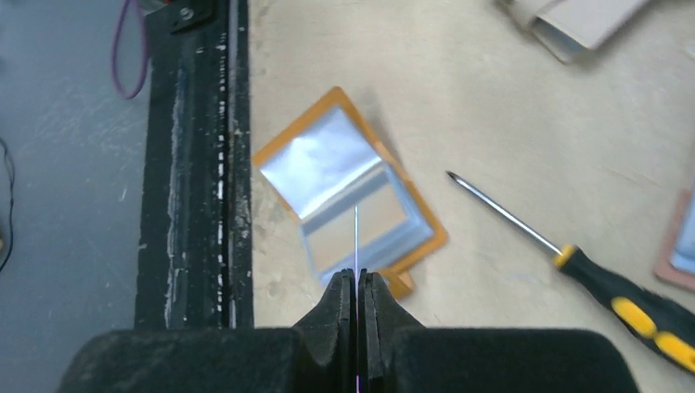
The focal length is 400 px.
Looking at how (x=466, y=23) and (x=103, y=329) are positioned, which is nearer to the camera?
(x=466, y=23)

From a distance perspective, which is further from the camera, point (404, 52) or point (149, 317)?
point (149, 317)

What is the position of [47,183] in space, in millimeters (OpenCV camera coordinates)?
(-400, -17, 550)

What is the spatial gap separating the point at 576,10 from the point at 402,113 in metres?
0.147

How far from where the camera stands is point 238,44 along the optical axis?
1.481 ft

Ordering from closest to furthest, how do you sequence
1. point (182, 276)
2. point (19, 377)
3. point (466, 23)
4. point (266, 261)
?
point (466, 23), point (266, 261), point (182, 276), point (19, 377)

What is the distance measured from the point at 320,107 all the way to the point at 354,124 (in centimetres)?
3.2

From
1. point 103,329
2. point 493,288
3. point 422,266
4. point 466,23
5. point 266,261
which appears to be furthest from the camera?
point 103,329

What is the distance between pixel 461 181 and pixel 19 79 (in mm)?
708

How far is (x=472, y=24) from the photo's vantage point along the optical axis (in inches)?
13.02

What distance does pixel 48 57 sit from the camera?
61.8cm

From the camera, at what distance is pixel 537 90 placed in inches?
11.68

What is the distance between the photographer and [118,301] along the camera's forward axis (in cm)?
44.4

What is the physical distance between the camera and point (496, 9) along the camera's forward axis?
32.4 centimetres

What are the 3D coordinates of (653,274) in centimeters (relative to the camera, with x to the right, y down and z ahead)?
(19.3, 4.9, 24.4)

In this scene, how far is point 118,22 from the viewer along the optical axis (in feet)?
1.813

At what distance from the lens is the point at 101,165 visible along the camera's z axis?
19.92 inches

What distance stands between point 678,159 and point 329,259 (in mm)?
249

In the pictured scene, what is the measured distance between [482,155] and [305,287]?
18.5cm

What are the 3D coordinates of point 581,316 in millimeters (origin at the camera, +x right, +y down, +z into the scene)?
(154, 79, 257)

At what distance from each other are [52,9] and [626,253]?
821mm

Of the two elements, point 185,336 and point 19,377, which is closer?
point 185,336

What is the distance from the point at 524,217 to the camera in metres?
0.285
